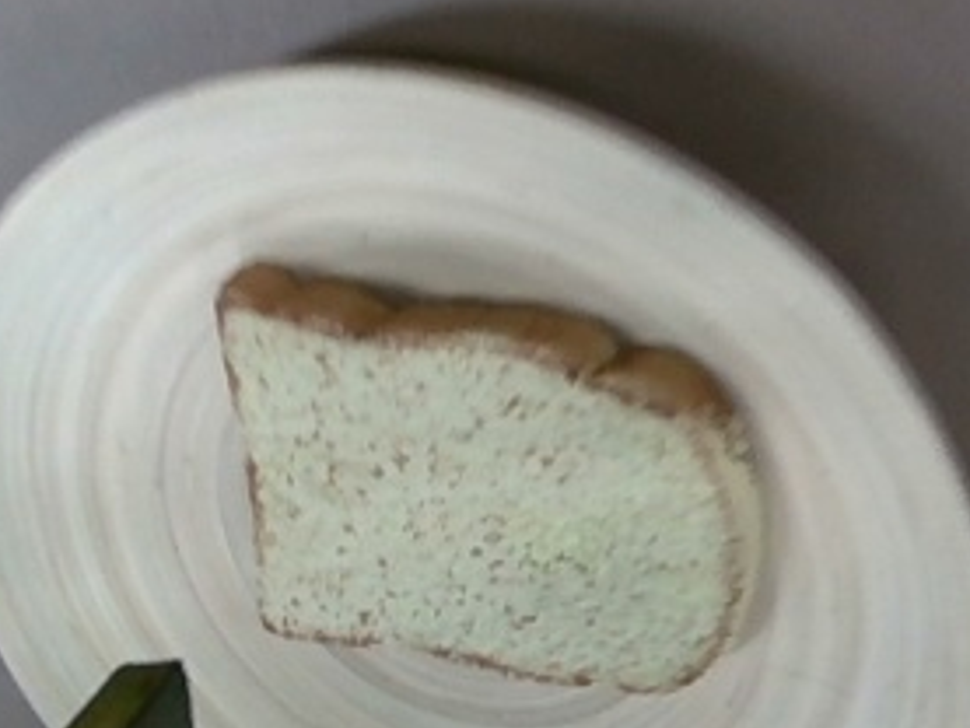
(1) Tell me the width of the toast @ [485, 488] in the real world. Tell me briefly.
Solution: Looks like 13.6 cm.
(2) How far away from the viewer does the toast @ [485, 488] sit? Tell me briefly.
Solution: About 35.6 cm.
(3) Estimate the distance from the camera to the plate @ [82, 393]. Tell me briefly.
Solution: Approximately 37.0 cm.
